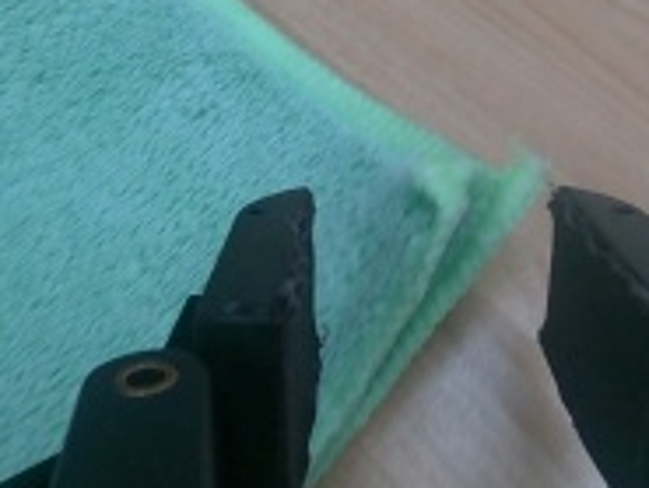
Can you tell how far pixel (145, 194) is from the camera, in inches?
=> 5.2in
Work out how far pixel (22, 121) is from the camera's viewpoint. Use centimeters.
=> 14.3cm
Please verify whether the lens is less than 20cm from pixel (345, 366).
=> yes
